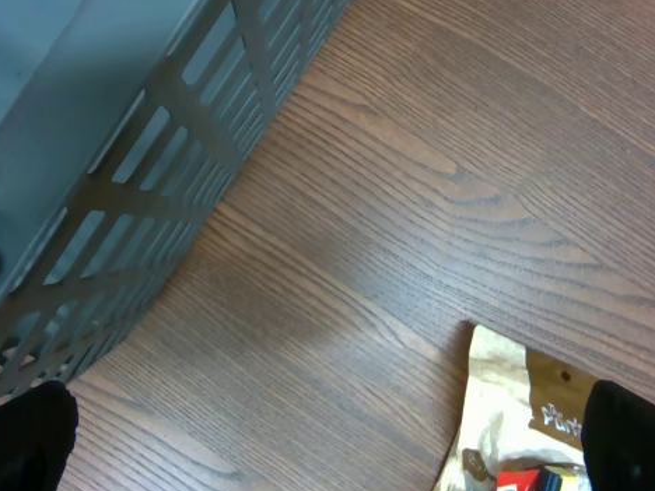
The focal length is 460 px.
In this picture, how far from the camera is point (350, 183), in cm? Estimated at 34.5 cm.
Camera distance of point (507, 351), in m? Roughly 0.327 m from the viewpoint.
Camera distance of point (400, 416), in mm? It's about 343 mm away.
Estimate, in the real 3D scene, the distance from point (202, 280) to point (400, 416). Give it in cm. Roughly 18.2 cm in a straight line.
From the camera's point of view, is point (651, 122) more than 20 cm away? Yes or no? Yes.
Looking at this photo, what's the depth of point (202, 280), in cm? About 34.2 cm from the camera.
